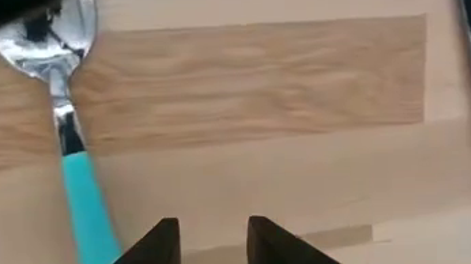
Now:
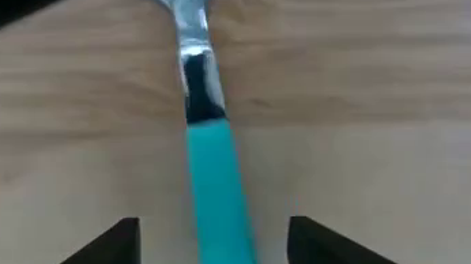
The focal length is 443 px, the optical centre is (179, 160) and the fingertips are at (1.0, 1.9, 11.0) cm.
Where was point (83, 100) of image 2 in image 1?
out of view
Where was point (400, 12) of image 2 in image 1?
[190, 80]
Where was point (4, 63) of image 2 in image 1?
out of view
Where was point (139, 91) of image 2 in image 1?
[29, 137]
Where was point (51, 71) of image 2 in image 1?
out of view
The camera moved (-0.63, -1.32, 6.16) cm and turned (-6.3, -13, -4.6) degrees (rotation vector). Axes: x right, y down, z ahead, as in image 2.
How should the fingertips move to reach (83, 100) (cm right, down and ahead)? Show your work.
Same point in image 1: out of view, so can't triangulate
Depth by eye: about 11.4 cm
Right of the camera = (x - centre x) * depth / focal length = (83 - 179) * 11.4 / 443 = -2.5 cm
Down from the camera = (y - centre y) * depth / focal length = (100 - 160) * 11.4 / 443 = -1.5 cm
Offset = (right, down, depth) - fingertips = (-2.5, -1.5, 11.4) - (1.0, 1.9, 11.0) = (-3.5, -3.4, 0.4) cm
Would closing now pinch that exact spot? no
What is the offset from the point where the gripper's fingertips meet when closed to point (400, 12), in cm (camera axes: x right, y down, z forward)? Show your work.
Same point in image 1: (190, 80)
Lens distortion: small
With the camera's turn undone = (190, 80) rotated by (6.3, 13, 4.6) degrees = (304, 30)
Shift in x = 304 - 400 = -96 px
Pixels from centre = 304 - 179 = 125 px
Depth = (focal length * move right - pixels from centre * move ahead) / shift = (443 * (-0.63) - 125 * 6.16) / (-96) = (-279.09 - 770) / (-96) = -1049.09 / (-96) = 10.9 cm
Right of the camera = (x - centre x) * depth / focal length = (400 - 179) * 10.9 / 443 = 5.4 cm
Down from the camera = (y - centre y) * depth / focal length = (12 - 160) * 10.9 / 443 = -3.6 cm
Offset = (right, down, depth) - fingertips = (5.4, -3.6, 10.9) - (1.0, 1.9, 11.0) = (4.4, -5.5, -0.1) cm
Would closing now pinch that exact spot? no
